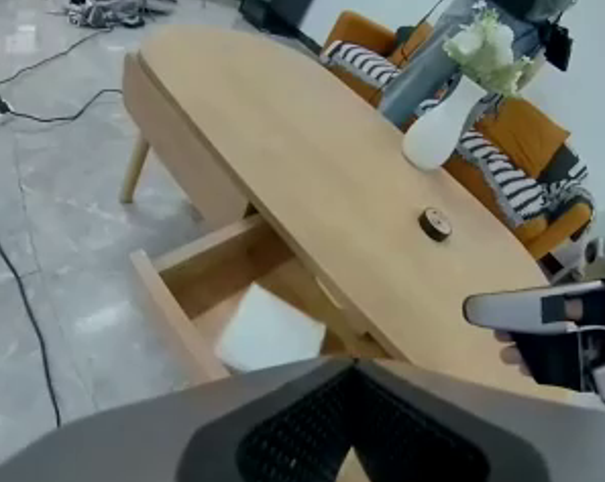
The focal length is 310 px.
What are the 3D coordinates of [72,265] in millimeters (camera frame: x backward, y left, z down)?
(-627, 516, 61)

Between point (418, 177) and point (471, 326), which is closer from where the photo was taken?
point (471, 326)

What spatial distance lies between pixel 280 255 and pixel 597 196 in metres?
2.056

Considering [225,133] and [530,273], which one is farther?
[530,273]

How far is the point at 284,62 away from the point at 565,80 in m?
1.781

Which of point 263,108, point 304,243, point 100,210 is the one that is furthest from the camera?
point 100,210

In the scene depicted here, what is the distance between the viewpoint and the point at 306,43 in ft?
8.116

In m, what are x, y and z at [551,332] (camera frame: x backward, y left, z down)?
(-0.168, -0.168, 0.068)

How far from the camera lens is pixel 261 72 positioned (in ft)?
1.862

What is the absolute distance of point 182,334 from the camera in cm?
25.4

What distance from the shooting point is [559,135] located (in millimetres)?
1320

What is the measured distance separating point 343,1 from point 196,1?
124.3 cm

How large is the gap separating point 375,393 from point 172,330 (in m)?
0.223

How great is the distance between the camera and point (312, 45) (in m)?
2.437

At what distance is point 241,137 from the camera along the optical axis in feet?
1.312

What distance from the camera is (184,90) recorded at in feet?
1.357

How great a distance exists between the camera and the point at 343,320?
40.1 cm

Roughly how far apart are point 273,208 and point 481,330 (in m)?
0.304

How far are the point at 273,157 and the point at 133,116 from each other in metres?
0.328

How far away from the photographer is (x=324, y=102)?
60.0 cm

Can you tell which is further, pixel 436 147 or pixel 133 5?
pixel 133 5

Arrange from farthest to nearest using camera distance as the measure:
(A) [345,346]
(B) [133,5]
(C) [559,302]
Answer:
(B) [133,5]
(A) [345,346]
(C) [559,302]

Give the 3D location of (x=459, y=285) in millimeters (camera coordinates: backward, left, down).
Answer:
(-392, -216, 66)
